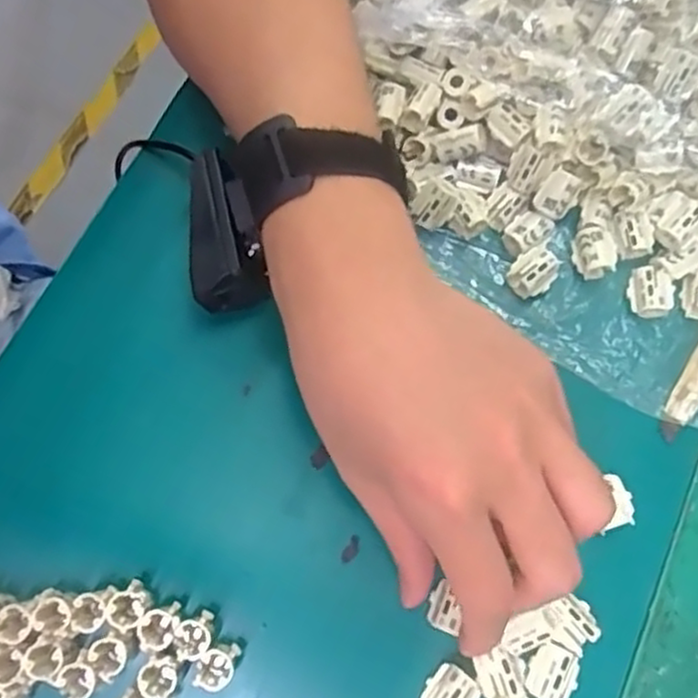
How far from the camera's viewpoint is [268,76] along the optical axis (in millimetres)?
346

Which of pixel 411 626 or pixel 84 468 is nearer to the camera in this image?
pixel 411 626

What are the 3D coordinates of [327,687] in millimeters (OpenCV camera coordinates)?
(-9, 137, 295)

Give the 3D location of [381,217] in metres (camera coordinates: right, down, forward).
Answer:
(0.013, -0.051, 0.284)

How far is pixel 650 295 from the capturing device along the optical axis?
0.338 metres

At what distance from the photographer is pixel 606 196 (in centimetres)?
34.7

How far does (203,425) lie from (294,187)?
12.0cm

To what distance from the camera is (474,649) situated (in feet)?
0.910

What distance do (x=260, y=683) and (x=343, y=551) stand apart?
62 mm

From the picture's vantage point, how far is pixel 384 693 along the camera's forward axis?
0.293 meters

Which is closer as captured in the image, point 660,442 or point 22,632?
point 22,632

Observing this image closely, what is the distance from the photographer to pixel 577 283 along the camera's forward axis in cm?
35.3

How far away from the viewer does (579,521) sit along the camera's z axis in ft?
0.817

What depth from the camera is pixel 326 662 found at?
0.979 feet

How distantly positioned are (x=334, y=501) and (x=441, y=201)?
14.6 cm

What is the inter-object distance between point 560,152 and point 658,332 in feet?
0.316

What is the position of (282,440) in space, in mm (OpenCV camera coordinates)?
(-30, 41, 325)

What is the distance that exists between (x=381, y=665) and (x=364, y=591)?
2.9 cm

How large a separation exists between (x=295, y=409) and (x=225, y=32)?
18.0 centimetres

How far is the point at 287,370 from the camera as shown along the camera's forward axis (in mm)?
331

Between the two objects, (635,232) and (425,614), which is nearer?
(425,614)
